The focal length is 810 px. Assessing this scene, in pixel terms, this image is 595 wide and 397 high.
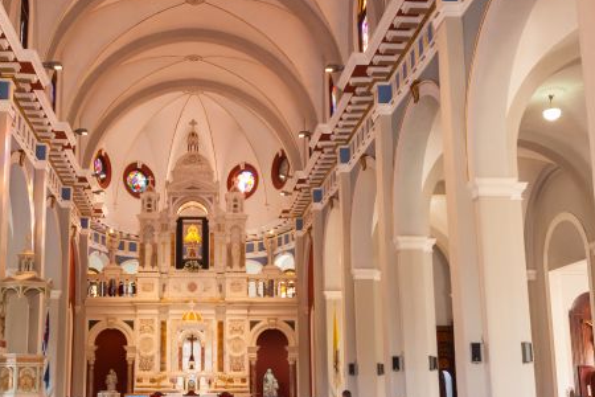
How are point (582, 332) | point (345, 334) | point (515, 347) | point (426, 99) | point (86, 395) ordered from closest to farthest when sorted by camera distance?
point (515, 347) < point (426, 99) < point (345, 334) < point (582, 332) < point (86, 395)

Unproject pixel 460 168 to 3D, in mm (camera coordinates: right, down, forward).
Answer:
(2078, -379, 10834)

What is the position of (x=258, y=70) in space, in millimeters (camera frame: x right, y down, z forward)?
(-1247, -3981, 25449)

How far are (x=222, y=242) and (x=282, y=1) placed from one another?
43.0 ft

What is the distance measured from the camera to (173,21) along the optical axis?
2282cm

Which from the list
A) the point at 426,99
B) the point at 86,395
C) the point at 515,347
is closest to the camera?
the point at 515,347

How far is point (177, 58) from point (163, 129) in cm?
747

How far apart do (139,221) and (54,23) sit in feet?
47.0

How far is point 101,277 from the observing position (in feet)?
98.1

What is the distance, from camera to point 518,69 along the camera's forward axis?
1222 centimetres

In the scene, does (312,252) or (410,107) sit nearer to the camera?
(410,107)

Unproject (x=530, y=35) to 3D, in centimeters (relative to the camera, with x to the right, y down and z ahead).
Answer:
(308, -218, 1138)

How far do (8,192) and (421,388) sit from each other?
27.1 feet

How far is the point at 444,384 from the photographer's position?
2652cm

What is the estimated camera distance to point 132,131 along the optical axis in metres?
31.8

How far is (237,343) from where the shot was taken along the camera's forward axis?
1154 inches

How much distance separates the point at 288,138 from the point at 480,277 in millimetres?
15660

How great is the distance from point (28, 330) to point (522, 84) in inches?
379

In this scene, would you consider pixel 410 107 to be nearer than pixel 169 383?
Yes

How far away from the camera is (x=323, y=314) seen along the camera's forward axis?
2188 cm

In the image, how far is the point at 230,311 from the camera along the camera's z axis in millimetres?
29548

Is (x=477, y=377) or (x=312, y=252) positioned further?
(x=312, y=252)

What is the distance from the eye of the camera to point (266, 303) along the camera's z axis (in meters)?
29.8
